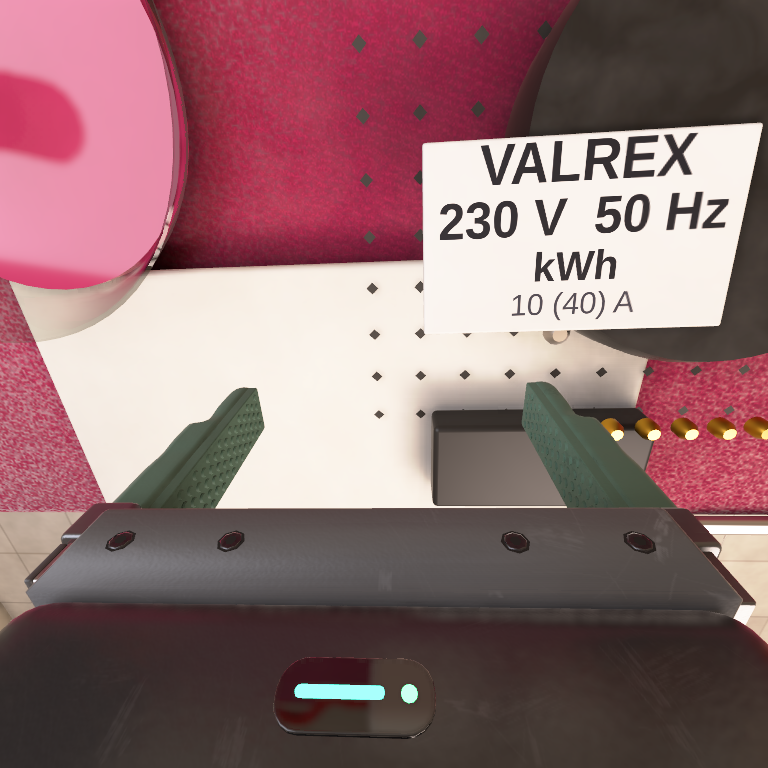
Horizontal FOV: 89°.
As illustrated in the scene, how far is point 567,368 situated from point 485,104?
221 millimetres

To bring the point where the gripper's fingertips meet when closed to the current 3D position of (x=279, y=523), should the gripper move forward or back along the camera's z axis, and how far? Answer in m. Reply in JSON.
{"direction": "back", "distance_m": 0.090}

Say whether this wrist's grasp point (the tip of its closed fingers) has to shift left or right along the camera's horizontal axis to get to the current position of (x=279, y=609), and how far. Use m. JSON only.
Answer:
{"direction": "left", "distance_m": 0.018}

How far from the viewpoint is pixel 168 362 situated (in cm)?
36.1

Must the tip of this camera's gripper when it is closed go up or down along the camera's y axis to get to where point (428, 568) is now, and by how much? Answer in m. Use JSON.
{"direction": "down", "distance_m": 0.021}

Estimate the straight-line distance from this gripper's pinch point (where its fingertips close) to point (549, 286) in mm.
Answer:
163

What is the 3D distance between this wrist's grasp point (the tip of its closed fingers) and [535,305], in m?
0.155

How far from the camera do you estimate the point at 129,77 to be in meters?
0.264

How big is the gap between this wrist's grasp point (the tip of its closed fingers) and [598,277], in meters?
0.185

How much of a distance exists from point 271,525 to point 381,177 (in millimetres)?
309

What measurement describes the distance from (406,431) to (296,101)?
290 mm

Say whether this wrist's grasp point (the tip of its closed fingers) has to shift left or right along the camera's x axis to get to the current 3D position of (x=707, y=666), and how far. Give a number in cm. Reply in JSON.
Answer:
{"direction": "right", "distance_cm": 3.7}

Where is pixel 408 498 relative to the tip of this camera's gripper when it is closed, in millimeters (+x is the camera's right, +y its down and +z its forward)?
(24, 114, 252)

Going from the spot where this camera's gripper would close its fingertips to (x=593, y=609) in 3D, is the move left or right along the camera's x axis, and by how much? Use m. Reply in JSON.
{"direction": "right", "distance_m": 0.028}

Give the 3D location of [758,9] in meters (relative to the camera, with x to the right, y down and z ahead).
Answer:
(0.208, -0.208, 0.214)

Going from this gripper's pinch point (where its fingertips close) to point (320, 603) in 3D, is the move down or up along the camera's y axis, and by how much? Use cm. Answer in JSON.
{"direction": "down", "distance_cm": 2.5}

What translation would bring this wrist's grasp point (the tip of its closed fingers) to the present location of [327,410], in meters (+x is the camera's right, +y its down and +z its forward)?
(-0.057, 0.017, 0.211)

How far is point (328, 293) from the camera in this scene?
0.327m

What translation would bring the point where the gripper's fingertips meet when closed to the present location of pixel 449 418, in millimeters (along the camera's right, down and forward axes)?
(57, 22, 186)

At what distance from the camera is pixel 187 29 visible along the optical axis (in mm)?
279
